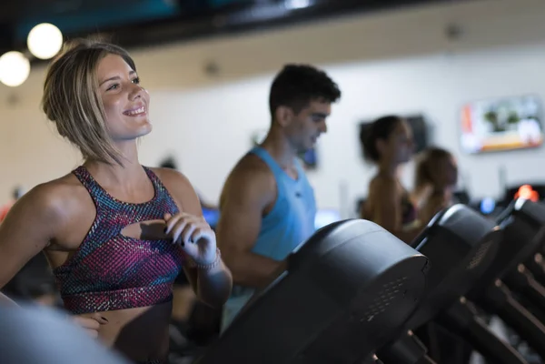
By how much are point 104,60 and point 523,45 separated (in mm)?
6488

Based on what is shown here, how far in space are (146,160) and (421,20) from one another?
10.8 ft

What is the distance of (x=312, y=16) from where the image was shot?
773 centimetres

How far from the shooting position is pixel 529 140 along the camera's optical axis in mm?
7293

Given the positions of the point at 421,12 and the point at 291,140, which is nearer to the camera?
the point at 291,140

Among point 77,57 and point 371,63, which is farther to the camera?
point 371,63

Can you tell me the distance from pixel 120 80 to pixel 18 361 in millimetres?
1154

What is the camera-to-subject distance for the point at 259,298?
27.7 inches

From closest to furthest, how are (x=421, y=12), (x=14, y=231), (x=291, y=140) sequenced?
(x=14, y=231) < (x=291, y=140) < (x=421, y=12)

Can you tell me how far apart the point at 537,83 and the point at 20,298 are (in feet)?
16.1

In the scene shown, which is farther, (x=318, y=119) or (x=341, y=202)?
(x=341, y=202)

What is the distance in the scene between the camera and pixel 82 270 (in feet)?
4.56

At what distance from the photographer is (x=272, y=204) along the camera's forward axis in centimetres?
211

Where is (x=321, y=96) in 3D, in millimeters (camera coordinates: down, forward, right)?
(-251, 2330, 144)

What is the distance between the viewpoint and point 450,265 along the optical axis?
121 cm

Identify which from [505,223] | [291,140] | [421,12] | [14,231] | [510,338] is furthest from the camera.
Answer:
[421,12]

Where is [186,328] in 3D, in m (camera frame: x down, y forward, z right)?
(0.95, 5.12, -0.56)

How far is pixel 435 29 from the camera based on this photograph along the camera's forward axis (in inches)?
300

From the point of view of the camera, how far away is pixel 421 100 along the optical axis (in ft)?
25.1

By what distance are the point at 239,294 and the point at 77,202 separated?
0.76 m

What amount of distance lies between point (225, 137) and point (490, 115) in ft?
9.04

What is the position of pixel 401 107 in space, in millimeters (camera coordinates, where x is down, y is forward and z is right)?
(-728, 7754, 1264)

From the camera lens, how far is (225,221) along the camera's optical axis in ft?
6.74
